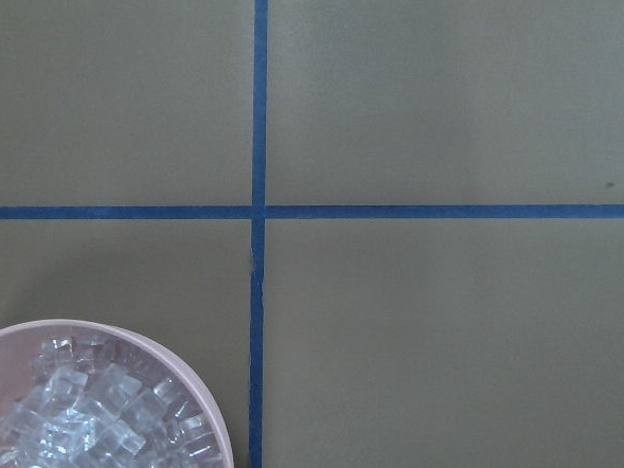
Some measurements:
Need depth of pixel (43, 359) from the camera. Roughly 324 mm
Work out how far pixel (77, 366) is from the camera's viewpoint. Roughly 320 mm
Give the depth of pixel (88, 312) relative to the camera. Roughly 374 mm
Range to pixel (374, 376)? Roughly 361 mm
